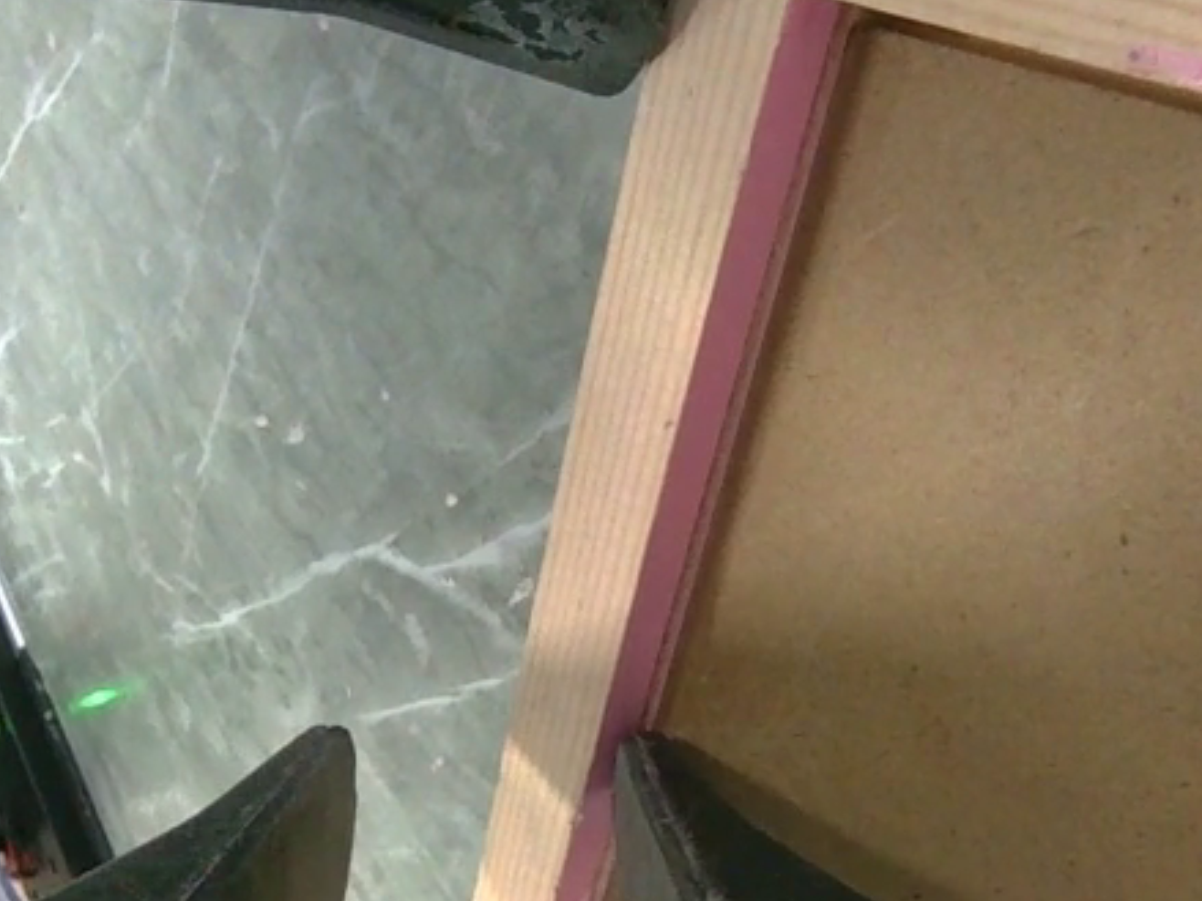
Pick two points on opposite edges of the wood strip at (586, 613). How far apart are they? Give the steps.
Physical size ≈ 1.7 cm
Opposite edges: (535, 599), (670, 637)
Size in the image = √((670 - 535)² + (637 - 599)²) = 140 px
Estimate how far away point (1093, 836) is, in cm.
10.9
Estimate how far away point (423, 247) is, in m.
0.182
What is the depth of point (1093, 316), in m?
0.098
